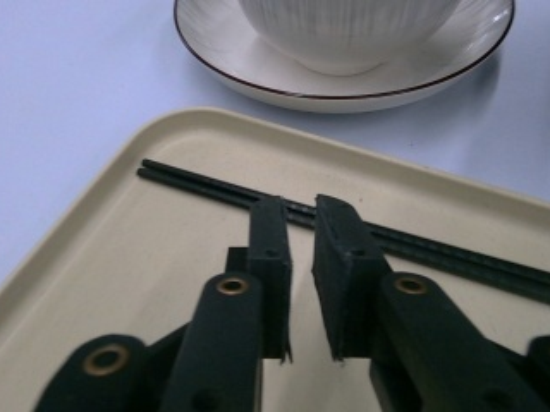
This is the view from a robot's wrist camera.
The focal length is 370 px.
Which one's nearer, the chopsticks at pixel [452, 253] or the spot at pixel [28, 126]?
=> The chopsticks at pixel [452, 253]
Seen from the camera, which is farther off, the spot at pixel [501, 249] or the spot at pixel [268, 287]?
=> The spot at pixel [501, 249]
How far do you reckon the spot at pixel [256, 251] is from the chopsticks at pixel [452, 253]?
=> Roughly 99 millimeters
